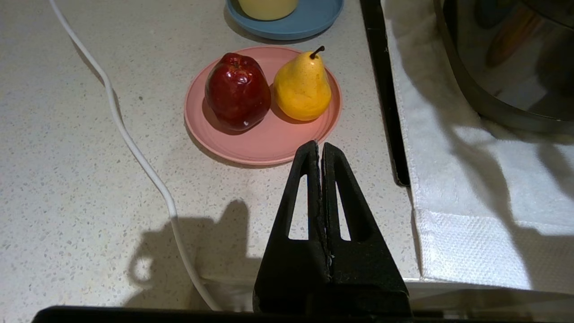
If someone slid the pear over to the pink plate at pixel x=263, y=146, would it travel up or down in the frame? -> Down.
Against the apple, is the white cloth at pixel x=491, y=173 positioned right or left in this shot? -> Right.
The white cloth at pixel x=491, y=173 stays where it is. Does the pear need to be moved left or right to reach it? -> Right.
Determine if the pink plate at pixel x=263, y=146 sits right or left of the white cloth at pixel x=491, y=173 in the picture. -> Left.
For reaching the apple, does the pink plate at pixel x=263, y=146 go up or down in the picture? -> Up.
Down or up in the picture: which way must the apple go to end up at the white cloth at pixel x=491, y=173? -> Down.
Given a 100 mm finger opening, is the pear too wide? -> No.
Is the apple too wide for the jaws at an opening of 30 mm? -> Yes.
